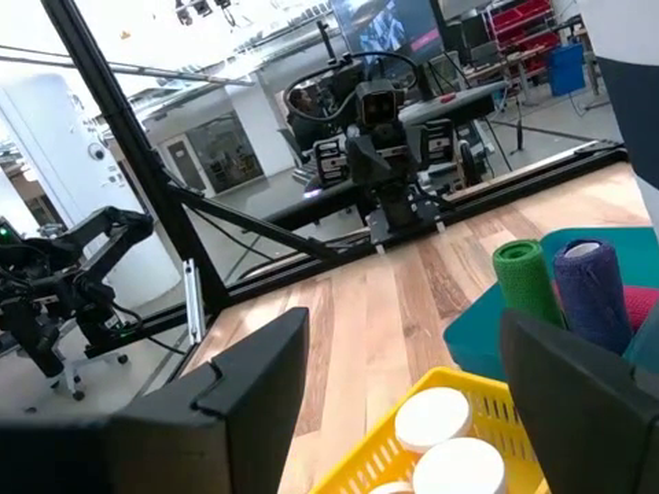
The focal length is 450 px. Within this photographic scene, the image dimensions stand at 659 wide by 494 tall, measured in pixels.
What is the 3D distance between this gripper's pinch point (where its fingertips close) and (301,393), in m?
0.030

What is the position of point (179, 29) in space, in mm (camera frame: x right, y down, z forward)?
(-1389, -2025, 4250)

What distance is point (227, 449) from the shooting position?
0.197 ft

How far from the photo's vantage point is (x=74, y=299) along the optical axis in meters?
0.827

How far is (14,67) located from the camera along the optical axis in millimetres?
3877

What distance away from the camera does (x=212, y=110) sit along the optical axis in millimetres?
4412

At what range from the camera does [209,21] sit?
4.260 meters

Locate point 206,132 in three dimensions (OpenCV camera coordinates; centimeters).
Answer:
(-118.6, -111.7, 444.4)

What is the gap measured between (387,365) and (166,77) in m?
4.489

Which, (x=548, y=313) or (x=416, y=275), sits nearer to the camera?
(x=548, y=313)

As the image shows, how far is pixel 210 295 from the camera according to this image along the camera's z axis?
2.658 feet

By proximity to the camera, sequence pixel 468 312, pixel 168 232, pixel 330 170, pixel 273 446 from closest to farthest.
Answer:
pixel 273 446 < pixel 468 312 < pixel 330 170 < pixel 168 232

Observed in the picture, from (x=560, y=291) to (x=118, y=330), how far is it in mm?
822

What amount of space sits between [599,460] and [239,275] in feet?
3.010

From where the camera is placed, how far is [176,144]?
4.428 meters

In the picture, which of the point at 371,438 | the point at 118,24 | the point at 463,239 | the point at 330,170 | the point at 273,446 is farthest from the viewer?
the point at 118,24

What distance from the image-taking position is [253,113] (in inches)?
175.35

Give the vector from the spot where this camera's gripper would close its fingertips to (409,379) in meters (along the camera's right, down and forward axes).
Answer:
(0.057, 0.104, 0.302)

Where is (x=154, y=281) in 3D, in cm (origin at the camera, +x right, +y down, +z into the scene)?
(-138.9, 28.1, 366.6)

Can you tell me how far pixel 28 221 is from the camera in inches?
171.88

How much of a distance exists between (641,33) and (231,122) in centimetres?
457.2

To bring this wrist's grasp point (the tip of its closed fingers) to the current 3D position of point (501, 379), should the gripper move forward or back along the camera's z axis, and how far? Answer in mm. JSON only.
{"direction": "forward", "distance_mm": 177}

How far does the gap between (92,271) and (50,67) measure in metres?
4.185

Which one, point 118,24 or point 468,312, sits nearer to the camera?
point 468,312

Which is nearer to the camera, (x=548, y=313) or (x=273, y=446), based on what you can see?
(x=273, y=446)

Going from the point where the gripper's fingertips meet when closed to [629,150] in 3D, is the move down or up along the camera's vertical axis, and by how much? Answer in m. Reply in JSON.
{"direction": "up", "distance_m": 0.071}

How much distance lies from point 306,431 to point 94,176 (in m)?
4.581
